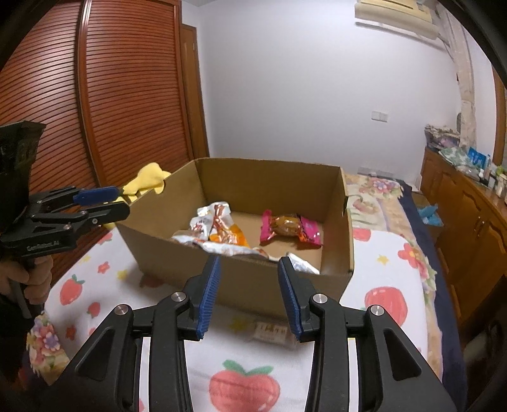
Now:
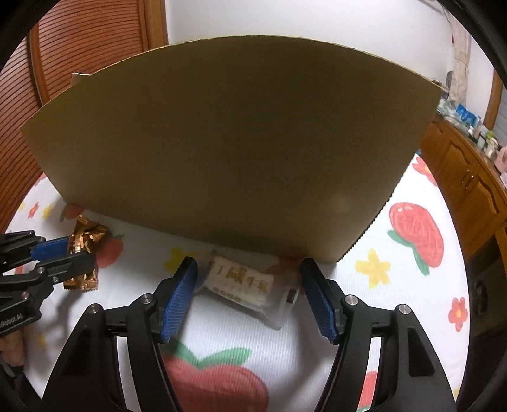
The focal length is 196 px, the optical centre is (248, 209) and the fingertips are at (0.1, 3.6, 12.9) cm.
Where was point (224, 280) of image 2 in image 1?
[264, 331]
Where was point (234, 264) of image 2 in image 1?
[268, 324]
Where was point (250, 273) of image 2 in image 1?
[276, 326]
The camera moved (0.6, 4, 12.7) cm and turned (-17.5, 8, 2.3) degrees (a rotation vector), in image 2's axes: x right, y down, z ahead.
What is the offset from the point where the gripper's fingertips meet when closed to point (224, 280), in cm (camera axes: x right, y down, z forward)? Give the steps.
Match in image 1: (264, 331)
Lens distortion: too large to triangulate
Estimated depth ≈ 11.0 cm
Right of the camera ≈ -1.4 cm
Down from the camera ≈ 4.2 cm
From the fingertips = (right, down, depth) − fingertips = (-1.4, 4.2, 11.0) − (0.1, 3.6, 12.9) = (-1.5, 0.6, -1.9) cm
Between the fingers? yes
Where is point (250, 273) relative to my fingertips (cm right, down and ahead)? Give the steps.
Match in image 1: (276, 326)
Lens distortion: too large to triangulate
Estimated depth ≈ 11.0 cm
Right of the camera = (x − centre x) × depth / focal length = (250 − 248) × 11.0 / 196 = 0.1 cm
Down from the camera = (y − centre y) × depth / focal length = (273 − 209) × 11.0 / 196 = 3.6 cm
From the fingertips = (right, down, depth) − fingertips = (0.1, 3.6, 11.0) − (0.1, 3.6, 12.9) = (0.0, 0.0, -1.9) cm
Between the fingers? yes
